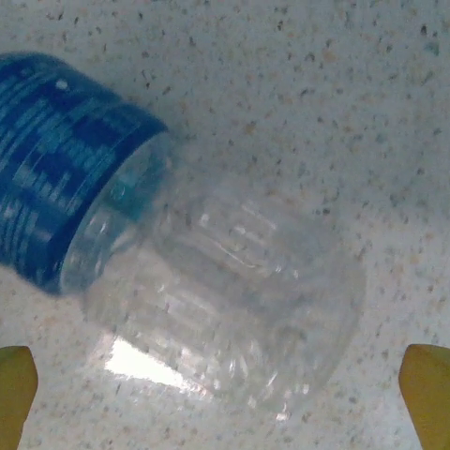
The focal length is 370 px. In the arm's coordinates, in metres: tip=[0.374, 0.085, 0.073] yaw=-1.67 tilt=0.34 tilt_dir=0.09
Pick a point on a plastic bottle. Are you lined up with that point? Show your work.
Plastic bottle: pixel (61, 180)
Spot straight below the gripper: (225, 294)
Error right in the image ≈ -0.039 m
Error up in the image ≈ 0.046 m
Image right, in the arm's axes = (cos(yaw), sin(yaw)) = (cos(-1.67), sin(-1.67)) = (-0.099, -0.995)
Image up, in the arm's axes = (-sin(yaw), cos(yaw)) = (0.995, -0.099)
Move = error right * image right + error up * image up = -0.039 * (-0.099, -0.995) + 0.046 * (0.995, -0.099) = (0.050, 0.034) m
Target = tip + move = (0.374, 0.085) + (0.050, 0.034) = (0.424, 0.119) m
Distance to move = sqrt(0.050^2 + 0.034^2) = 0.060 m
Lined up (within 0.02 m)? 0.060 >= 0.02, so no
